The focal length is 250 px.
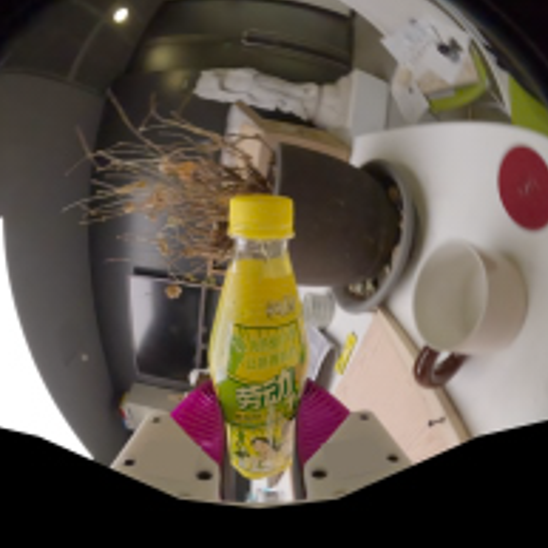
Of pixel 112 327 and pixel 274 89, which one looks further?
pixel 112 327

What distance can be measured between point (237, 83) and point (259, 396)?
214.7cm

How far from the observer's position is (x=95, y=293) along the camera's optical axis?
101.97 inches

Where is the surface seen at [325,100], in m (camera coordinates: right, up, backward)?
(0.433, 1.396, -1.605)

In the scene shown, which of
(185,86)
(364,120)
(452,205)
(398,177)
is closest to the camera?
(452,205)

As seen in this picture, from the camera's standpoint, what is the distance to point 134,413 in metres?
2.832

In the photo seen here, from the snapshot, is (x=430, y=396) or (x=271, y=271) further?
(x=430, y=396)

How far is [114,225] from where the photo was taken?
2.314 m

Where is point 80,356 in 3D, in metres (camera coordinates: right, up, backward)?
(-2.420, -1.023, -2.281)

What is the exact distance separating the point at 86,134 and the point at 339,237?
9.403 feet

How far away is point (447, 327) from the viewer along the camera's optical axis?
17.8 centimetres

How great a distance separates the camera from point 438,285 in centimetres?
19.0

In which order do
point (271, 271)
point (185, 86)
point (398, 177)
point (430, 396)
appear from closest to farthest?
point (271, 271) → point (430, 396) → point (398, 177) → point (185, 86)

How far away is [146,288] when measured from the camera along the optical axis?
8.197 feet

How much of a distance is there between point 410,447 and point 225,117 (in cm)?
263.2

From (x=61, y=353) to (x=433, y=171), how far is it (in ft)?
10.425

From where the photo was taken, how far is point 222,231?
0.369 m

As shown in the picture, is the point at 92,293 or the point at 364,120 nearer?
the point at 364,120

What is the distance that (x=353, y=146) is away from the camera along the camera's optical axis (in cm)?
53.6

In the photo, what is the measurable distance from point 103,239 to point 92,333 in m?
1.309

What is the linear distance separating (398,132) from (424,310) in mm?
337

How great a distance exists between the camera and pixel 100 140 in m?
1.925

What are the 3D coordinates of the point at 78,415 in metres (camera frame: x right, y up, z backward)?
(-2.498, -1.819, -1.986)
